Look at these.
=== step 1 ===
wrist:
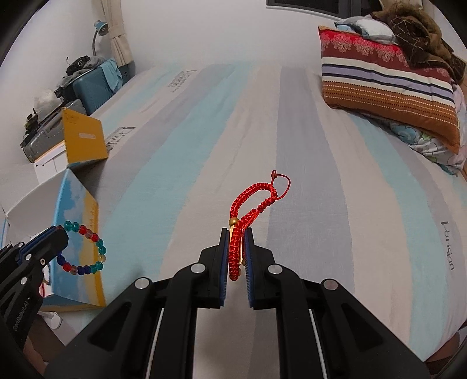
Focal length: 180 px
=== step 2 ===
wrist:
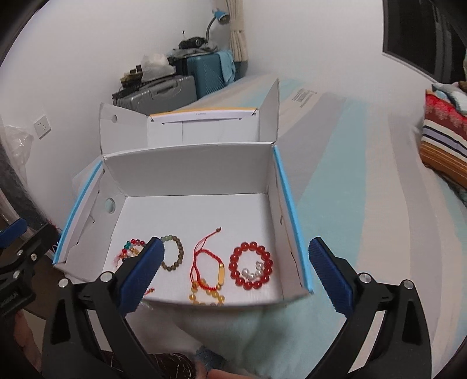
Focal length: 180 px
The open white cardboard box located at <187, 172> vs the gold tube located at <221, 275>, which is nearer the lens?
The gold tube.

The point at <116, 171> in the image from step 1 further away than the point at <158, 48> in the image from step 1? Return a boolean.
False

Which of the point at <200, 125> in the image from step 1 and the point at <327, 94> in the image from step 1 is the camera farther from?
The point at <327, 94> in the image from step 1.

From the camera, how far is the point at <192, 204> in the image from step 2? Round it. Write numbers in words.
Thirty-five centimetres.

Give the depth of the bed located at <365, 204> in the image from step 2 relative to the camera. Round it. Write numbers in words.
Thirty-four centimetres.

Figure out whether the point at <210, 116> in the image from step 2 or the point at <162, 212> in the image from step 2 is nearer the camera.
The point at <162, 212> in the image from step 2.

